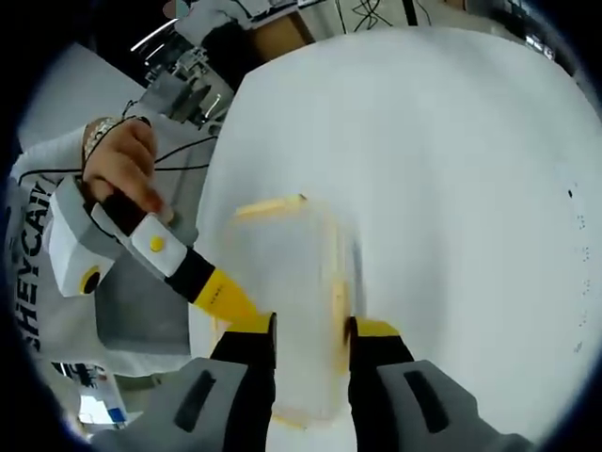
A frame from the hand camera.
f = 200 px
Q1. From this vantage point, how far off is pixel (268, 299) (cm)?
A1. 21.4 centimeters.

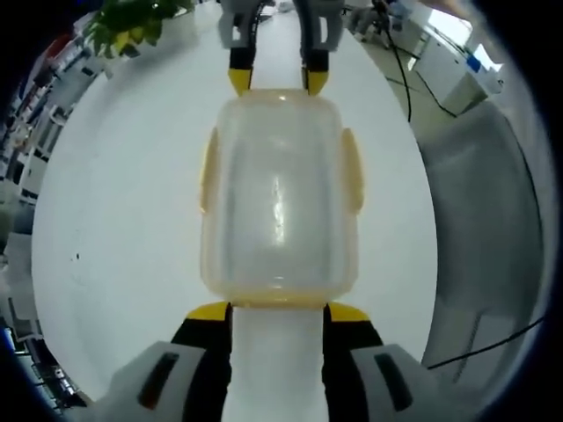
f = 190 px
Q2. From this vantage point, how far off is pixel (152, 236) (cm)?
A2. 19.2 centimeters.

